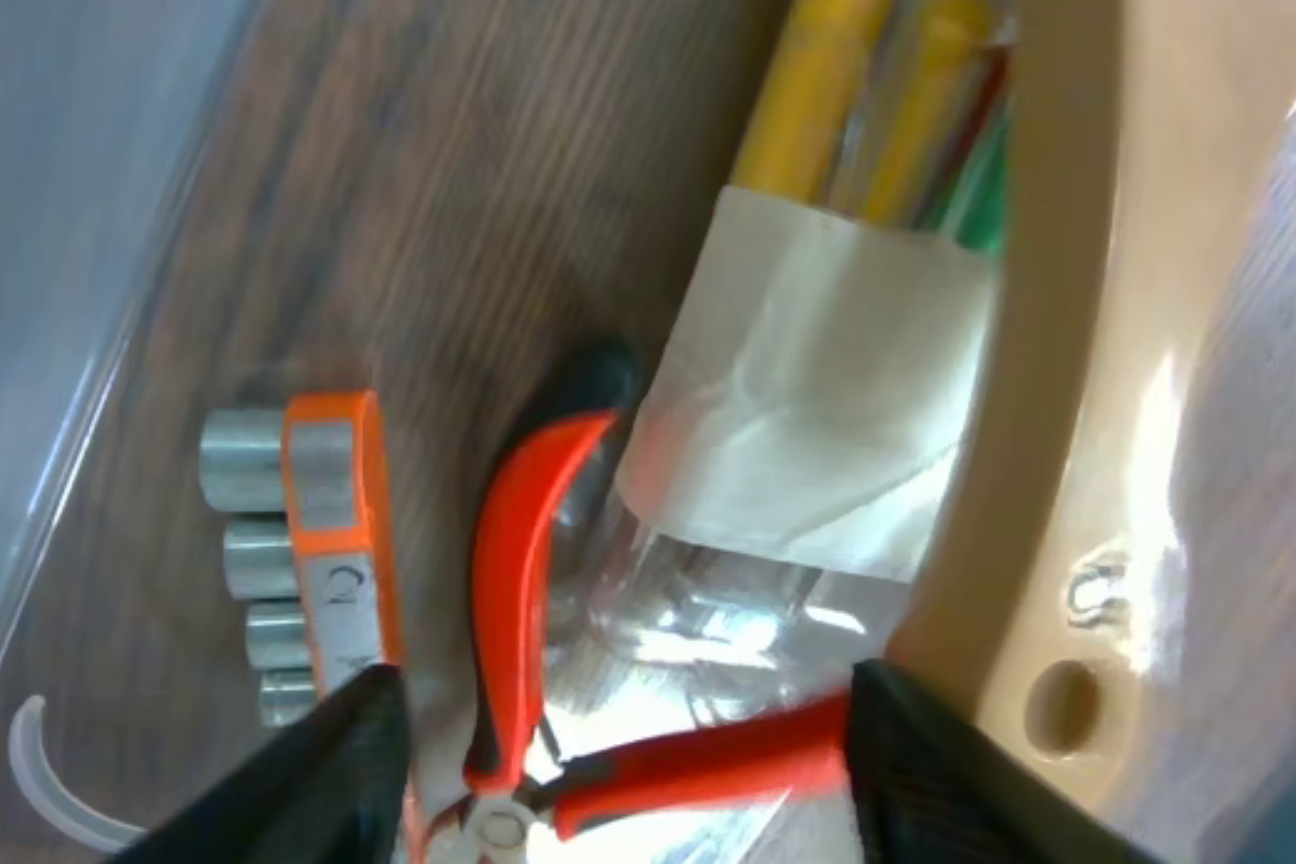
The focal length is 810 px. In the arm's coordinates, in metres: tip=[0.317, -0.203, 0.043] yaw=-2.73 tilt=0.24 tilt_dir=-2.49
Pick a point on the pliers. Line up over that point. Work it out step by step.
Pliers: at (738, 763)
Spot straight below the gripper: (568, 522)
Gap right in the image ≈ 0.019 m
Gap up in the image ≈ -0.024 m
Image right, in the arm's axes = (cos(yaw), sin(yaw)) = (cos(-2.73), sin(-2.73)) = (-0.916, -0.400)
Image up, in the arm's axes = (-sin(yaw), cos(yaw)) = (0.400, -0.916)
Move = gap right × image right + gap up × image up = 0.019 × (-0.916, -0.400) + (-0.024) × (0.400, -0.916) = (-0.027, 0.014) m
New position = tip + move = (0.317, -0.203) + (-0.027, 0.014) = (0.290, -0.189) m
Length of the move = √((-0.027)² + 0.014²) = 0.030 m
Lined up before the move (within 0.02 m)? 0.030 ≥ 0.02, so no
